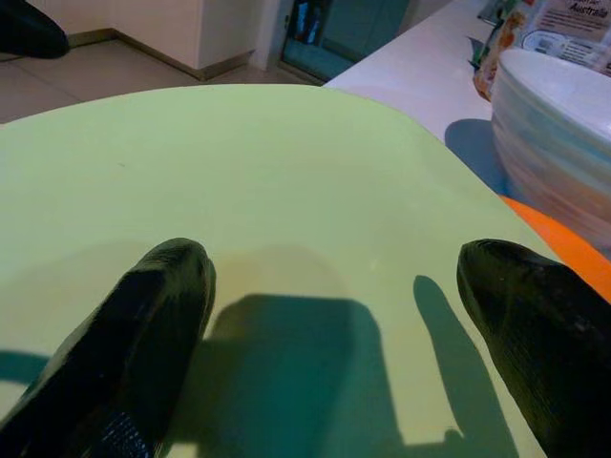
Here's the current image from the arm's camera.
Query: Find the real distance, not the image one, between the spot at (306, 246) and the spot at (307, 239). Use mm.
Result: 3 millimeters
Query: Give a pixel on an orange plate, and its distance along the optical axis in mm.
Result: (563, 242), 172 millimeters
